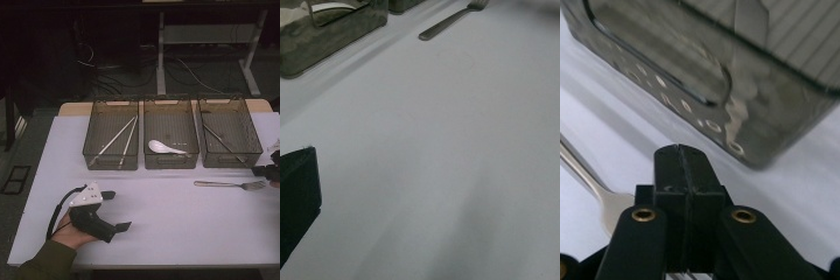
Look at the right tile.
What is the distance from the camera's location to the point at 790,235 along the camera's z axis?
0.476ft

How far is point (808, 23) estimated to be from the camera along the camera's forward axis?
20.1cm

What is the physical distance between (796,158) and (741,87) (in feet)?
0.225

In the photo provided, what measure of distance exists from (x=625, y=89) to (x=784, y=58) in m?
0.097

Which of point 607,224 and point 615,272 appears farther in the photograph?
point 607,224

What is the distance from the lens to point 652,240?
62mm

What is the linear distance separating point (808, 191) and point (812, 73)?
7.1 centimetres

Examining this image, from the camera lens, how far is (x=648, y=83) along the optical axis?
0.157 metres

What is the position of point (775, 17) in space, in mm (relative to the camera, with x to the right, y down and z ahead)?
(47, -79, 199)

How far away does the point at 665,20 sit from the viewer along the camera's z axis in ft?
0.344

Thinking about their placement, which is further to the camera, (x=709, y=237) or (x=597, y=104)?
(x=597, y=104)

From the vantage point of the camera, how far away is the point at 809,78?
92 mm

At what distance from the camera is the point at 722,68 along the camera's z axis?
0.108 meters

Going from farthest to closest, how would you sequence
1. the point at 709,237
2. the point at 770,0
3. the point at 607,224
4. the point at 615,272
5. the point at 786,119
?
the point at 770,0
the point at 607,224
the point at 786,119
the point at 709,237
the point at 615,272

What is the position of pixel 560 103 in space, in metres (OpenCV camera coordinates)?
(-0.081, -0.022, 0.159)

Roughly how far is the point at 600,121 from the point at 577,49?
5.4 cm

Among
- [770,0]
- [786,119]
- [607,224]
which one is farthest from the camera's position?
[770,0]

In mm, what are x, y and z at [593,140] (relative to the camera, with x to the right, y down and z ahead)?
(-58, 0, 153)

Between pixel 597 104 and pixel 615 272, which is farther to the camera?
pixel 597 104

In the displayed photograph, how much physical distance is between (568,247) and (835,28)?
20.3 cm

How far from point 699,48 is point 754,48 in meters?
0.022

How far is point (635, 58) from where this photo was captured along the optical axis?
14.5cm

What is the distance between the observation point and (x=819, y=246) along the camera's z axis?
145 millimetres
